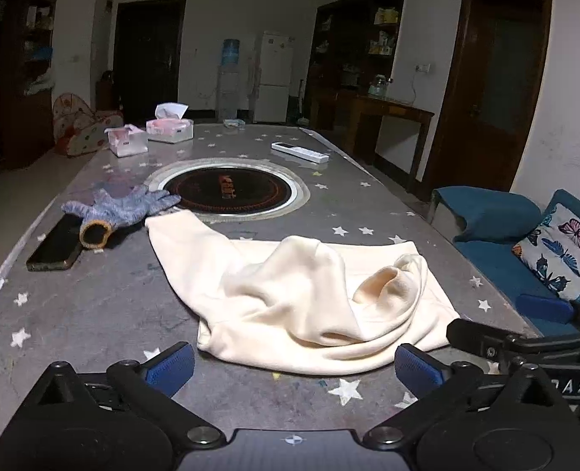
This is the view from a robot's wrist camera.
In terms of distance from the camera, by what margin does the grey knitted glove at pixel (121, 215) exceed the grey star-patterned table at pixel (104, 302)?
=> 102 millimeters, approximately.
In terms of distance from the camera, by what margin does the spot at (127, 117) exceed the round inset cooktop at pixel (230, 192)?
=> 3460 millimeters, approximately.
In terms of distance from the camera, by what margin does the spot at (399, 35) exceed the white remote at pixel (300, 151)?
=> 1742 millimeters, approximately.
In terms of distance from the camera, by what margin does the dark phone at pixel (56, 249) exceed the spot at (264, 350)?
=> 85 millimeters, approximately.
